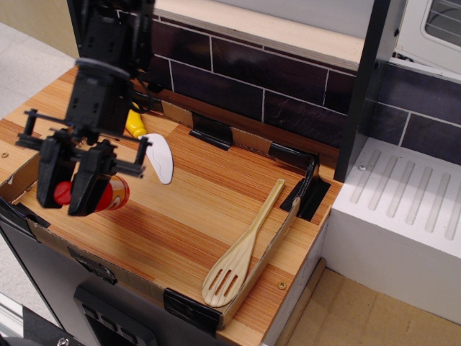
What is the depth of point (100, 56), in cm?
31.5
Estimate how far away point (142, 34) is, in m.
0.327
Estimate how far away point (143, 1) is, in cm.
31.4
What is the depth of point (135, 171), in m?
0.313
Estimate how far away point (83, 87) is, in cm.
31.6
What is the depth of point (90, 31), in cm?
31.7
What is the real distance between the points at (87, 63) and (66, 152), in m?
0.067
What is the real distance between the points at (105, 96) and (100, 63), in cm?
2.3
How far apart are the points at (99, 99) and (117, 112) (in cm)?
2.5
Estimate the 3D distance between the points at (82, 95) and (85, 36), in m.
0.048
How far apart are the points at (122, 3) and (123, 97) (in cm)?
7.1
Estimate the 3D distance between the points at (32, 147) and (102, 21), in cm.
10.6
